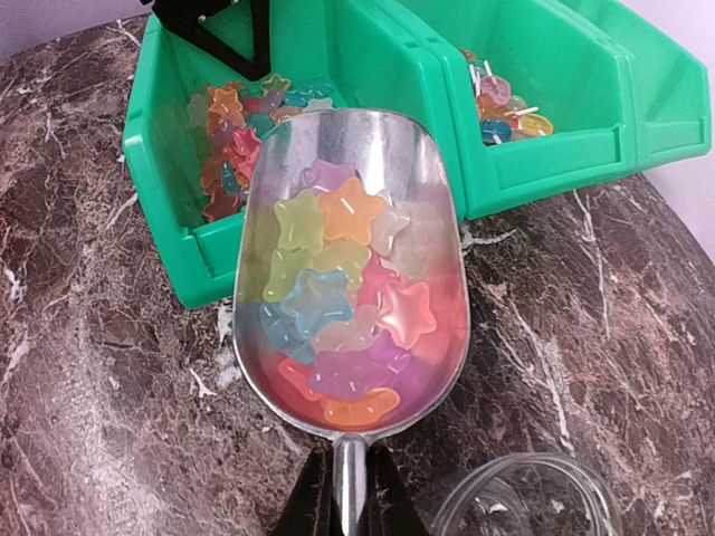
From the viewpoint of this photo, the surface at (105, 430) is 0.15 meters away.
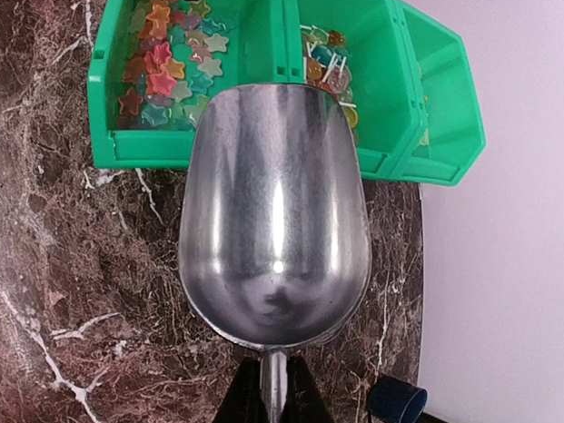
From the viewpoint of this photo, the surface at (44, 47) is 0.20 meters away.
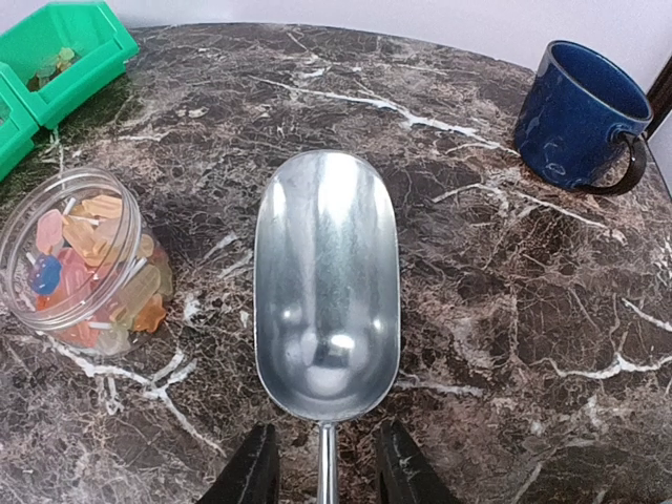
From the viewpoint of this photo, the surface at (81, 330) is 0.13 meters away.
